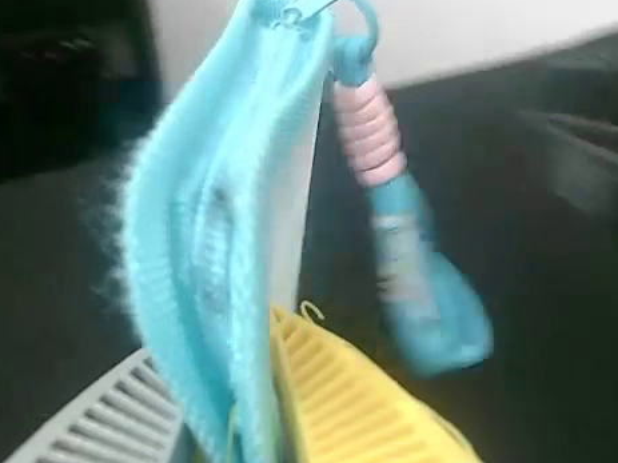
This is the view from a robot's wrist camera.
- Estimate depth: pixel (28, 271). Answer in millimeters.
- Pixel (28, 271) lies at roughly 389 mm from the camera.
- Are the camera and pixel (218, 392) more than 190 mm apart? Answer yes or no.
- No.
- How far off is pixel (481, 86) from whoever took this picture? Answer in millimeters.
- The picture puts pixel (481, 86) at a depth of 566 mm.
- Depth reading at pixel (18, 415)? Answer in millimeters.
- The picture puts pixel (18, 415) at a depth of 311 mm.
- quick check: pixel (64, 40) or pixel (545, 14) closer to cam?
- Comparing pixel (64, 40) and pixel (545, 14), the smaller distance from the camera belongs to pixel (545, 14).
